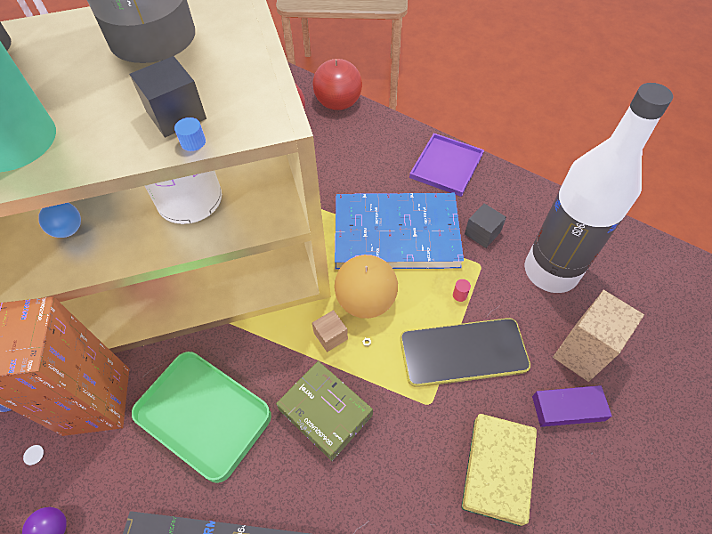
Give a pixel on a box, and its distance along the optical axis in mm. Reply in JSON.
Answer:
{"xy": [325, 409], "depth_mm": 595}

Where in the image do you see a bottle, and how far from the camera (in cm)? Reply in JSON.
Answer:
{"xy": [595, 197], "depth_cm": 54.6}

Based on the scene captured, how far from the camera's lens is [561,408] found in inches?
23.63

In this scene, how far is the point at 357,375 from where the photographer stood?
2.118 feet

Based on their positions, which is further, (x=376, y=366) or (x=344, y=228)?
(x=344, y=228)

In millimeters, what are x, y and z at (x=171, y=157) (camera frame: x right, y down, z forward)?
(-158, -93, 444)

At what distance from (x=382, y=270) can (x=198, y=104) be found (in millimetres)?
293

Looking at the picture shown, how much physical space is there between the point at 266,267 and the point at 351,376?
19.0cm

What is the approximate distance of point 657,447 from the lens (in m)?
0.596

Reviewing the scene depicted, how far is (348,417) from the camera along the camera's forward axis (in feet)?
1.934

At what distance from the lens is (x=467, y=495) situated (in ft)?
1.796

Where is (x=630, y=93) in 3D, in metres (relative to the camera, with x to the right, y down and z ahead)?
(1.140, -0.723, 2.160)

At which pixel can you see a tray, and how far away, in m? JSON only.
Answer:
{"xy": [447, 164], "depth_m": 0.825}

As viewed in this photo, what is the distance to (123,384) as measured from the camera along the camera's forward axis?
0.628 meters

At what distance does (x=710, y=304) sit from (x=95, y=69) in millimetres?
787

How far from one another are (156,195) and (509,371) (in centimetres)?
45.5

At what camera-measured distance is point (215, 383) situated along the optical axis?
639mm

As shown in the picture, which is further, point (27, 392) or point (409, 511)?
point (409, 511)

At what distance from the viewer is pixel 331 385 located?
609mm

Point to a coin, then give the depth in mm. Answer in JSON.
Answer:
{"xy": [33, 455], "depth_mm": 598}

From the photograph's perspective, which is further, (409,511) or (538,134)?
(538,134)
